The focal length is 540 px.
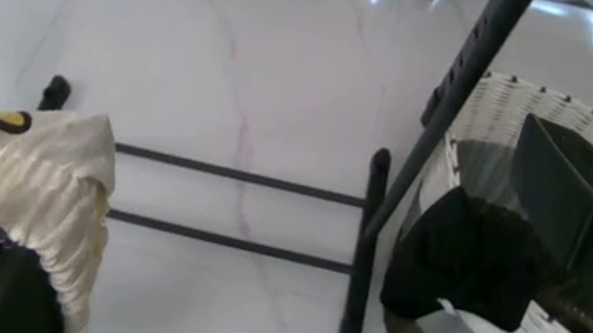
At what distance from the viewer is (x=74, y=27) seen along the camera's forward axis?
124.7 centimetres

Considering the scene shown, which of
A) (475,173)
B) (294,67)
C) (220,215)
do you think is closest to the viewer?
(475,173)

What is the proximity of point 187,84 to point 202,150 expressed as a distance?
17.3 centimetres

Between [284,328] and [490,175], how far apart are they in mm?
458

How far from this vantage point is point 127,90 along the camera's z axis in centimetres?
118.7

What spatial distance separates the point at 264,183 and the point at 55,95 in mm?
487

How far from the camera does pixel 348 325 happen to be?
0.997 metres

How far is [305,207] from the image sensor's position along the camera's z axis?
3.641 feet

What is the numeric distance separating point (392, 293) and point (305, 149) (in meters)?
0.539

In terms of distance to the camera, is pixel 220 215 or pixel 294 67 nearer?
pixel 220 215

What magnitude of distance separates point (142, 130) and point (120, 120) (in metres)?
0.053

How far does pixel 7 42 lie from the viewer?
1214 millimetres

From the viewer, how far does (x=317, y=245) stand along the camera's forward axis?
1.077m

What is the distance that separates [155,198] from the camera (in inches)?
42.77

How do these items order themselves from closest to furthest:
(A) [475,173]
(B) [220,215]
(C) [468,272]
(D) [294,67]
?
(C) [468,272] < (A) [475,173] < (B) [220,215] < (D) [294,67]

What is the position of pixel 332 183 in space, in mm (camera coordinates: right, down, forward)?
(74, 36, 1137)

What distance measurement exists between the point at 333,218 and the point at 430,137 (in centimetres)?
44.7

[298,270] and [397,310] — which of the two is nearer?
[397,310]

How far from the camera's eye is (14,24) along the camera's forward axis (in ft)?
4.054

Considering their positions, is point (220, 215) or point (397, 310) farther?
point (220, 215)

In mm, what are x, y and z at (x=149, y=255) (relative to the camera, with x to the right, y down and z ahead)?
(-283, 171, 1036)

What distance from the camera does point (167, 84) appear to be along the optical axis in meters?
1.205

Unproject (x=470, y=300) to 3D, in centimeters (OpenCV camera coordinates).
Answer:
(18.7, 14.4, 59.5)
